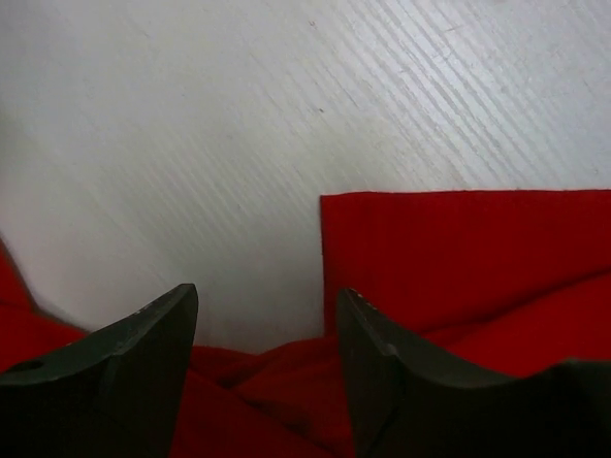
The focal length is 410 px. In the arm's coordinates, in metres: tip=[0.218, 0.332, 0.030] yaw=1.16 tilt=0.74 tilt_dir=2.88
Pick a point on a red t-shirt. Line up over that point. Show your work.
Red t-shirt: at (446, 248)
Where the gripper would land: (271, 286)
Offset right in the picture ≈ 0.067 m
Offset up in the picture ≈ 0.018 m
Picture right, in the arm's axes = (cos(yaw), sin(yaw)) = (cos(1.16), sin(1.16)) = (0.399, 0.917)
Picture up, in the arm's axes = (-sin(yaw), cos(yaw)) = (-0.917, 0.399)
Move = offset right × picture right + offset up × picture up = 0.067 × (0.399, 0.917) + 0.018 × (-0.917, 0.399) = (0.010, 0.069) m
Target = tip + move = (0.218, 0.332) + (0.010, 0.069) = (0.228, 0.401) m
Distance to move = √(0.010² + 0.069²) = 0.070 m
Lined up already (within 0.02 m)? 0.070 ≥ 0.02, so no
